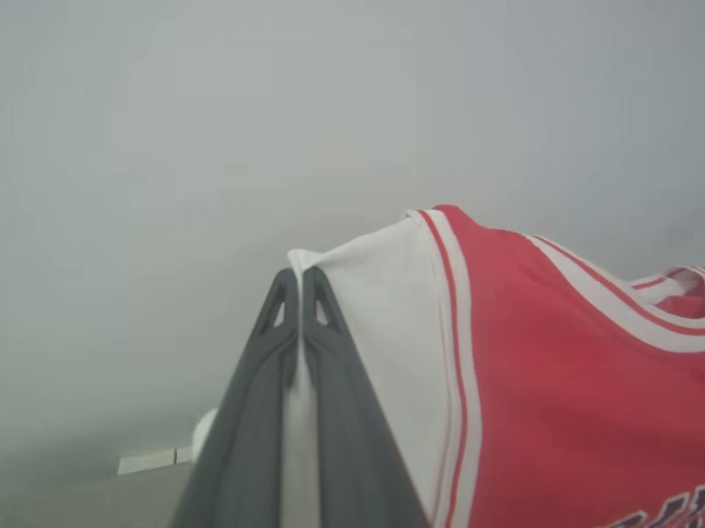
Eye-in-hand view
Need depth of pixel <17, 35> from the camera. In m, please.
Roughly 0.255 meters
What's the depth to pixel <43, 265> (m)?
Roughly 0.361 meters
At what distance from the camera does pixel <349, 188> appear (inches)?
Roughly 16.0 inches
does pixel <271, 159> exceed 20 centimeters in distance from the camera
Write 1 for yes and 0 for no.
1
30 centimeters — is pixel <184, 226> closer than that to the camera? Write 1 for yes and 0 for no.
0
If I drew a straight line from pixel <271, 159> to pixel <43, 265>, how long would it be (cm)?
Roughly 28.1 centimeters
